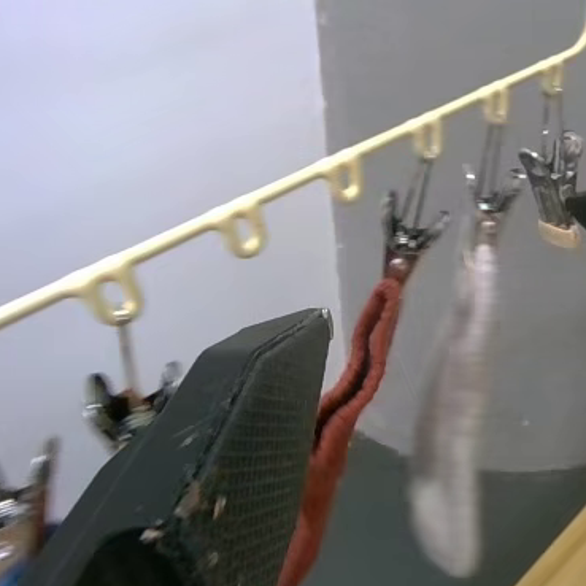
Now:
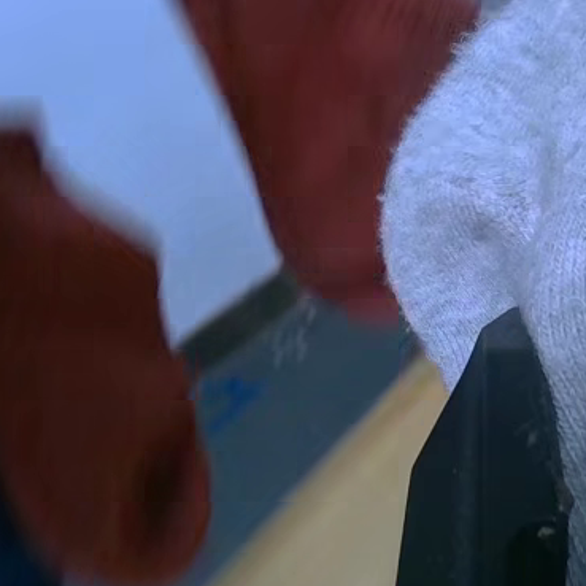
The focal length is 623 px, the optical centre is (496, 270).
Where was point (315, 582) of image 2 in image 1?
out of view
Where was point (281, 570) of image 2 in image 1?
out of view
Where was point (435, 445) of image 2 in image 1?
on the gripper
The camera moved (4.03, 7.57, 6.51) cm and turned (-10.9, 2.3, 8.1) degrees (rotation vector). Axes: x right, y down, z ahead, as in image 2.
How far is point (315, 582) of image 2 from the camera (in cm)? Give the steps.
Match in image 1: out of view, so can't triangulate
Depth by eye ≈ 21.1 cm
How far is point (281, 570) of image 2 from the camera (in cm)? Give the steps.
Match in image 1: out of view, so can't triangulate
Depth by eye ≈ 21.4 cm
